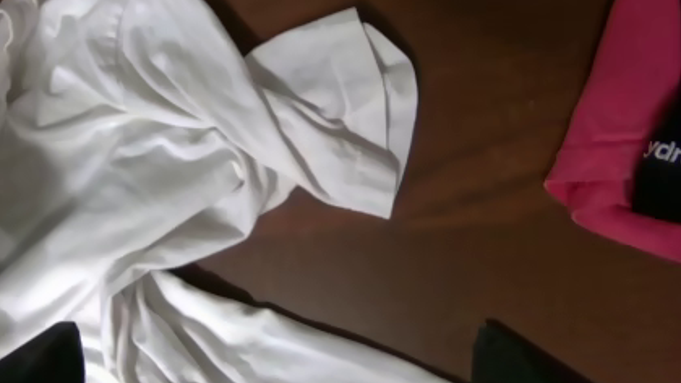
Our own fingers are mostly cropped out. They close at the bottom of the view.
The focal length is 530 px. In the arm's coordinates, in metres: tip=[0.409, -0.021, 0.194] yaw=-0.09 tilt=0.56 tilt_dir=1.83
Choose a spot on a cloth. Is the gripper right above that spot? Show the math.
Cloth: at (111, 142)
Going straight down, the gripper lands at: (353, 268)
Offset right in the picture ≈ -0.148 m
Offset up in the picture ≈ 0.074 m
Picture right, in the arm's axes = (cos(yaw), sin(yaw)) = (cos(-0.09), sin(-0.09)) = (0.996, -0.090)
Picture up, in the arm's axes = (-sin(yaw), cos(yaw)) = (0.090, 0.996)
Move = offset right * picture right + offset up * picture up = -0.148 * (0.996, -0.090) + 0.074 * (0.090, 0.996) = (-0.141, 0.087) m
Goal = tip + move = (0.409, -0.021) + (-0.141, 0.087) = (0.268, 0.066) m
Distance to move = sqrt((-0.141)^2 + 0.087^2) = 0.166 m
Lined up (within 0.02 m)? 0.166 >= 0.02, so no
